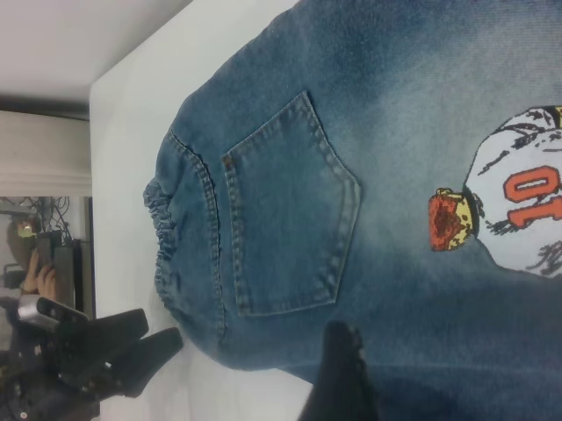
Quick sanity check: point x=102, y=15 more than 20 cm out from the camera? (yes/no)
yes
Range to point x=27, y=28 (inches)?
23.0 in
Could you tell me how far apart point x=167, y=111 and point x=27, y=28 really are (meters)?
0.183 m
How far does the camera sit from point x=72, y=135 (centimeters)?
93.6 cm
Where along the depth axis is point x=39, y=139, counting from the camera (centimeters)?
90.4 cm
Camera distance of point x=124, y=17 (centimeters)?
55.7 cm
